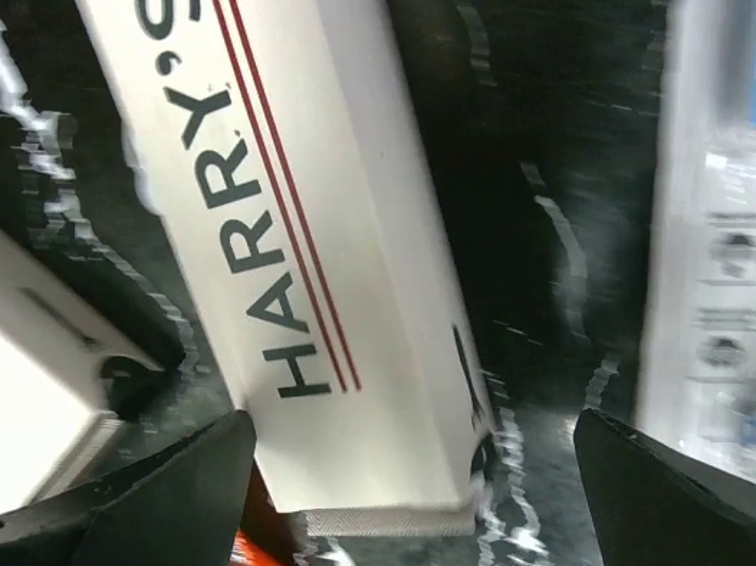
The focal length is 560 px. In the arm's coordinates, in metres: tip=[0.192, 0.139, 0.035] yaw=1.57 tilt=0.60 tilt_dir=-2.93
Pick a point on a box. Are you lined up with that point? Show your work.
Box: pixel (45, 372)
Where the gripper would land if it went straight down: (413, 424)
Error right in the picture ≈ -0.100 m
Error up in the picture ≈ 0.013 m
Picture right, in the arm's axes = (cos(yaw), sin(yaw)) = (cos(1.57), sin(1.57)) = (0.001, 1.000)
Picture up, in the arm's axes = (-sin(yaw), cos(yaw)) = (-1.000, 0.001)
Move = error right × picture right + error up × picture up = -0.100 × (0.001, 1.000) + 0.013 × (-1.000, 0.001) = (-0.013, -0.100) m
Goal = tip + move = (0.192, 0.139) + (-0.013, -0.100) = (0.179, 0.039) m
Distance to move = √((-0.013)² + (-0.100)²) = 0.101 m
Lined up (within 0.02 m)? 0.101 ≥ 0.02, so no
